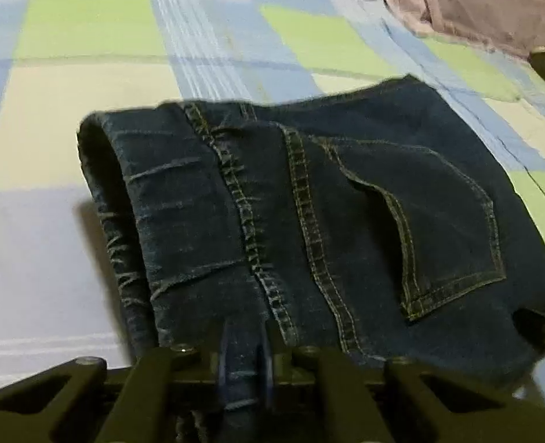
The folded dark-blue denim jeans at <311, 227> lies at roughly 22 cm from the camera.
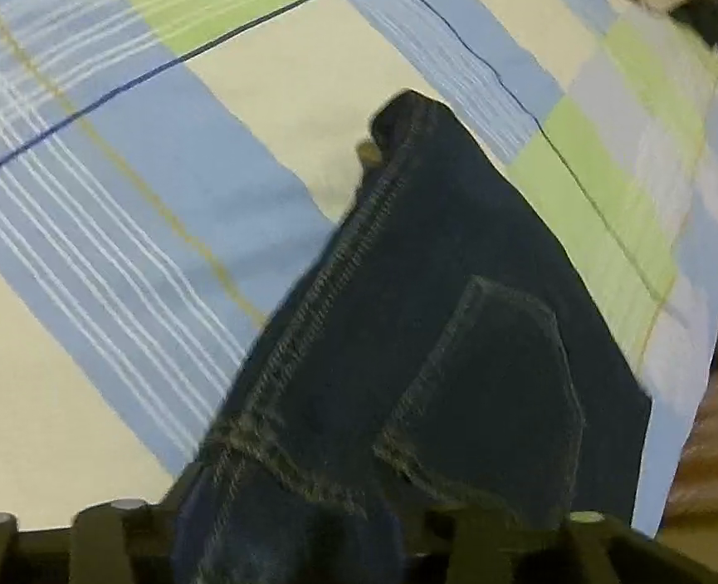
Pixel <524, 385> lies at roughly 31 cm from the camera.
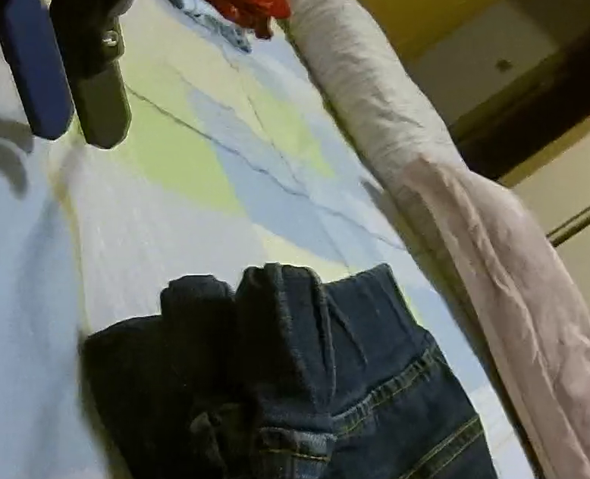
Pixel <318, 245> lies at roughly 47 cm from the camera.
